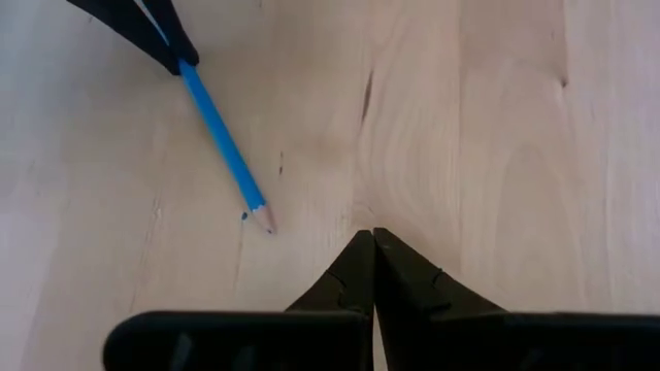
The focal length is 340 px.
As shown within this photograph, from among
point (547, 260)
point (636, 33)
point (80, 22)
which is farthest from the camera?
point (80, 22)

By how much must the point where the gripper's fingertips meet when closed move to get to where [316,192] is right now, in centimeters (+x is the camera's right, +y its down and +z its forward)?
(-1.7, -1.8, 2.7)

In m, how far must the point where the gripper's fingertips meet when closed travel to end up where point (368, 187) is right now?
0.027

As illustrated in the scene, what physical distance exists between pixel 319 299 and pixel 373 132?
8.7 cm

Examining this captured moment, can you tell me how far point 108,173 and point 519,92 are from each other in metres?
0.183

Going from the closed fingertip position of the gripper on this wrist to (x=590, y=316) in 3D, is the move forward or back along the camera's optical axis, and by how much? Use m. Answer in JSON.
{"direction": "back", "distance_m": 0.074}

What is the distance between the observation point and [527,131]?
0.407 feet

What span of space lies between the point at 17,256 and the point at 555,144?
22.9 cm

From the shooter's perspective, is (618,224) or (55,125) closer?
(618,224)

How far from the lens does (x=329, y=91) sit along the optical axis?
14.8 centimetres

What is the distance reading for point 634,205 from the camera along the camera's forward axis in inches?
4.37

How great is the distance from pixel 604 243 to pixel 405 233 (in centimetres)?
6.4

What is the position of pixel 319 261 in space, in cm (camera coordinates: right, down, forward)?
(-0.5, 2.8, 12.9)

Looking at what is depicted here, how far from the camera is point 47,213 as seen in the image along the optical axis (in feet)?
0.499

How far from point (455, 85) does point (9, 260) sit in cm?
20.9

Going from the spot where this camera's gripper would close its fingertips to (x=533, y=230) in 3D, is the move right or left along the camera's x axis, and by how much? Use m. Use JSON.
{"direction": "right", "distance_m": 0.057}

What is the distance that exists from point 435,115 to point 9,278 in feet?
0.644

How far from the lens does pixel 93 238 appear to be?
14.7 cm

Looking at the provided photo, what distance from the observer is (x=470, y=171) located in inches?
4.80

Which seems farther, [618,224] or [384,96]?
[384,96]

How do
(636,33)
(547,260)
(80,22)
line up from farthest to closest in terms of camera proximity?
1. (80,22)
2. (636,33)
3. (547,260)

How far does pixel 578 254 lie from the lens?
0.107 metres

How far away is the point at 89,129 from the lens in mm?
161

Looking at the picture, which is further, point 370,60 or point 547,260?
point 370,60

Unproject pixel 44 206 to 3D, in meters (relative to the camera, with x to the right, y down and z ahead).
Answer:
(-0.134, 0.008, 0.153)

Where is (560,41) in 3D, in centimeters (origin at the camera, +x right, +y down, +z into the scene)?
(9.6, -6.2, 13.9)

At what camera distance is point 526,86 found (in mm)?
133
